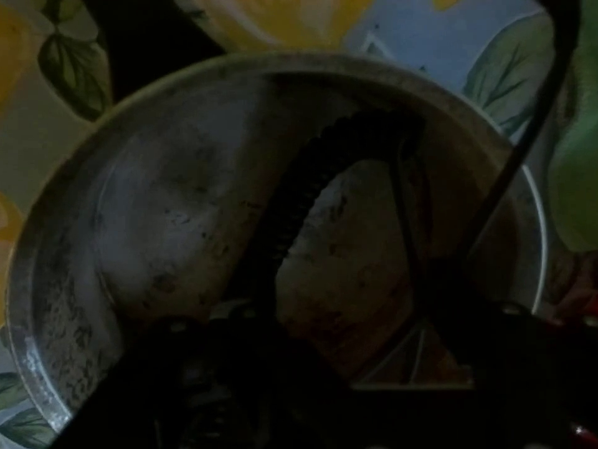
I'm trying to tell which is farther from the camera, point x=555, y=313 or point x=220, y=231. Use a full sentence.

Between point x=555, y=313 and point x=220, y=231, the one lying at greater depth is point x=555, y=313.

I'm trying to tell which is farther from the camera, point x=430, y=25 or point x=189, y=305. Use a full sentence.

Between point x=430, y=25 and point x=189, y=305, the one lying at greater depth is point x=189, y=305.

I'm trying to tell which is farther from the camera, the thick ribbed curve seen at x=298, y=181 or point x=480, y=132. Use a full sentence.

Between the thick ribbed curve seen at x=298, y=181 and point x=480, y=132, the one lying at greater depth is the thick ribbed curve seen at x=298, y=181.

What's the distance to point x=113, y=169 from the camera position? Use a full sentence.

The depth of point x=113, y=169 is 158 millimeters.

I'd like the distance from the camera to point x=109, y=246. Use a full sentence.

In this image, the depth of point x=109, y=246 is roughly 172 millimeters.

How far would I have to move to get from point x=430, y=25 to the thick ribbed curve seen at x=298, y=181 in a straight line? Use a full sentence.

The straight-line distance between point x=430, y=25 and the thick ribbed curve seen at x=298, y=181 is 71 millimeters.

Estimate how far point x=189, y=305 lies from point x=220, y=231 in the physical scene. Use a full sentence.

The distance of point x=220, y=231 from point x=189, y=305 is about 38 millimeters.

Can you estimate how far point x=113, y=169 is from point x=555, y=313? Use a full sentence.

The 3D distance between point x=555, y=313 and point x=113, y=169 comes to 223 millimeters.

